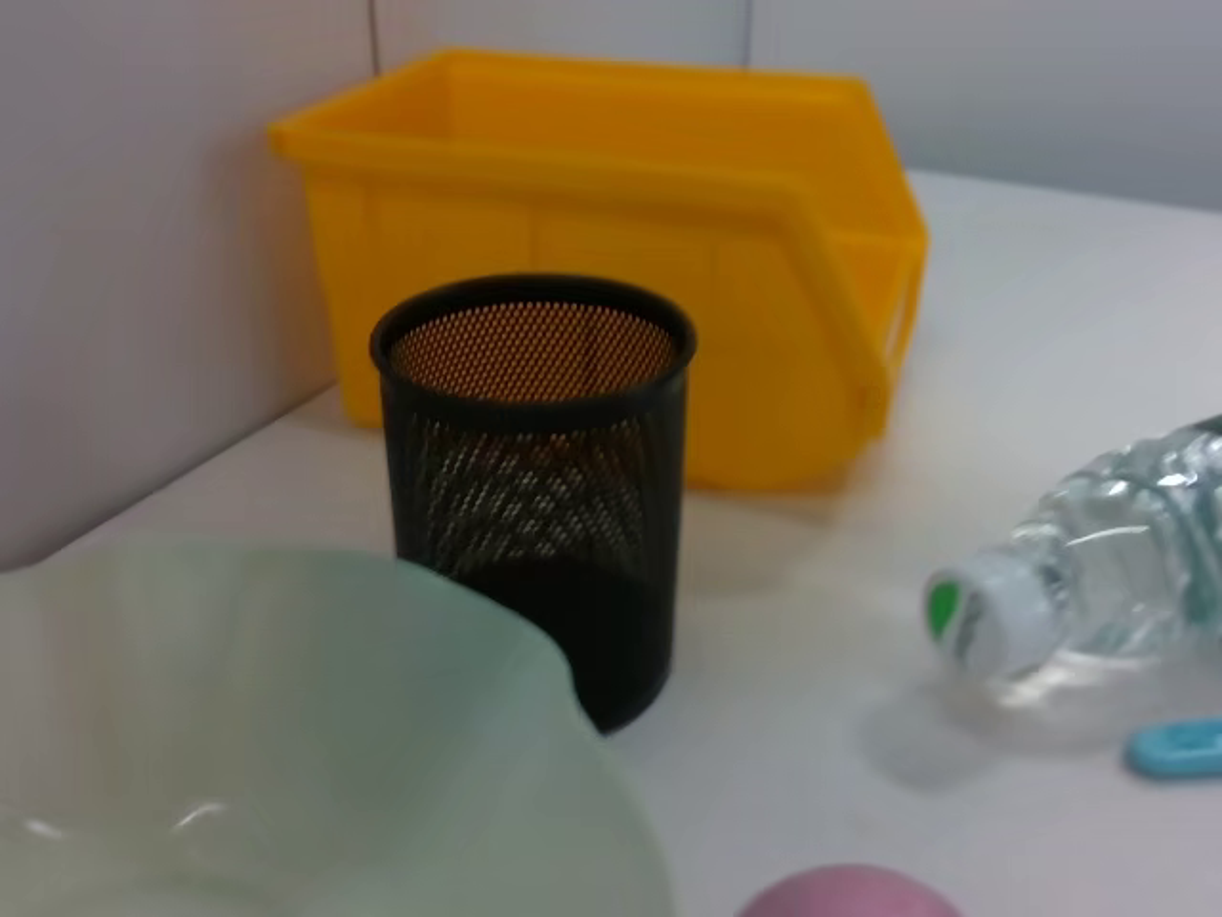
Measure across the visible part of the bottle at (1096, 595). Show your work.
Physical size: about 6.2 cm
Endpoints: (1062, 480), (1119, 670)
Apparent size = sqrt((1119 - 1062)^2 + (670 - 480)^2) = 198 px
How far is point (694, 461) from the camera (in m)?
0.42
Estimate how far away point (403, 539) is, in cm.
29.9
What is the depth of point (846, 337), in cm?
37.0
